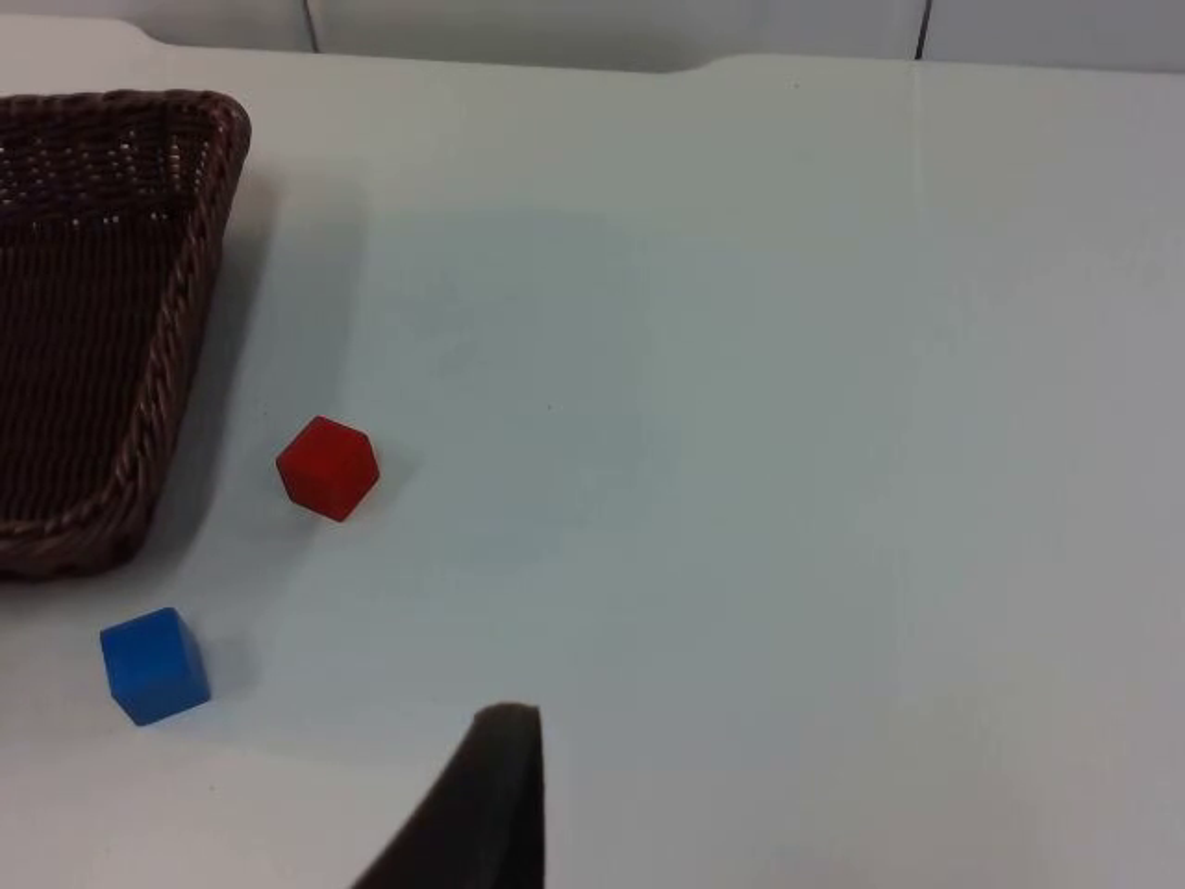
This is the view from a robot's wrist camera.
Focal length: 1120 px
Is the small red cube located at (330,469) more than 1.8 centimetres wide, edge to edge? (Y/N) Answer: Y
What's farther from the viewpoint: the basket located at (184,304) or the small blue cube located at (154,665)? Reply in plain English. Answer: Out of the basket located at (184,304) and the small blue cube located at (154,665), the one further from the camera is the basket.
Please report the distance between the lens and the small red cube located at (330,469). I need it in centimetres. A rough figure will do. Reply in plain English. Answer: The camera sees the small red cube located at (330,469) at a depth of 48 centimetres.
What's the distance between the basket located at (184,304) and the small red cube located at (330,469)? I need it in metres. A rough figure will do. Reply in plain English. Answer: Straight-line distance, the basket located at (184,304) to the small red cube located at (330,469): 0.10 metres.
